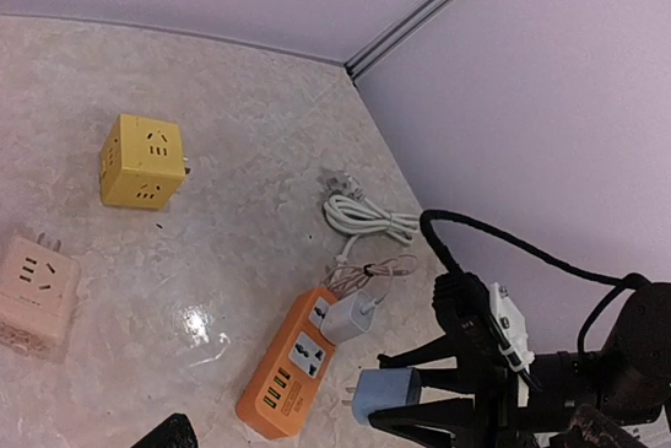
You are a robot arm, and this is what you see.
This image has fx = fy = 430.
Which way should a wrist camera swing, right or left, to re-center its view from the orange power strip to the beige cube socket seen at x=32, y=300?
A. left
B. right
A. left
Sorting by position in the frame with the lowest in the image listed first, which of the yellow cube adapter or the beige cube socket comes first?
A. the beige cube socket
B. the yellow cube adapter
A. the beige cube socket
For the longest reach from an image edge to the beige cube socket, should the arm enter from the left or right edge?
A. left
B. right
B. right
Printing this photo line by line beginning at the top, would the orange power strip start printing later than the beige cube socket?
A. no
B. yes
B. yes
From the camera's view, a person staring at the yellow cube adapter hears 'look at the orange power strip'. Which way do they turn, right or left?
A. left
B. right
B. right
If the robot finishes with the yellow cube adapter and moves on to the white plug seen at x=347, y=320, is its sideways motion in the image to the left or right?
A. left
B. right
B. right
